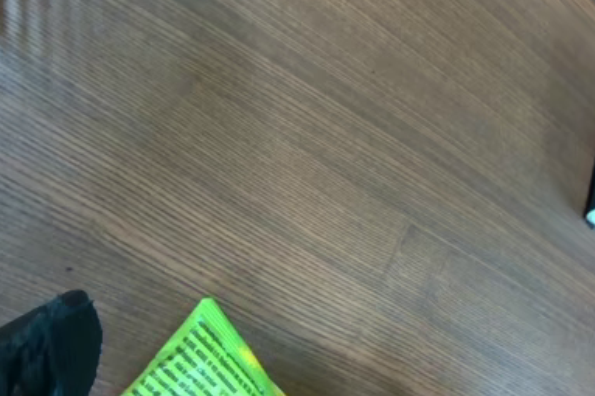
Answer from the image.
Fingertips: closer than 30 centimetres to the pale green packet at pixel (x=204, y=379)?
Yes.

